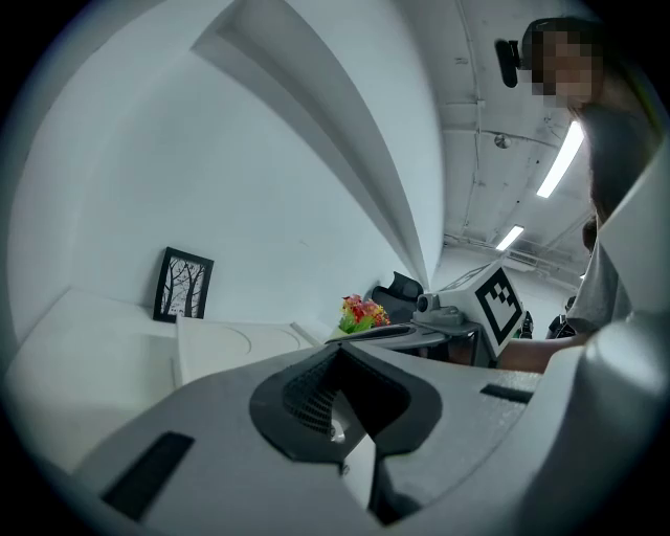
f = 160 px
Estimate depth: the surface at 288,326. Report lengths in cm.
Approximately 34.6cm.
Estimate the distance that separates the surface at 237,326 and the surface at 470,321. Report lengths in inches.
I get 13.0in.
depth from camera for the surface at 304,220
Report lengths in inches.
Close to 20.0in.
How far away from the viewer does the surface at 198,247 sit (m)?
The surface at 198,247 sits about 0.293m away.
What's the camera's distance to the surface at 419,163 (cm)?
I'd say 81.4cm.
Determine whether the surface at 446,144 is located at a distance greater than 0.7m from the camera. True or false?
True.
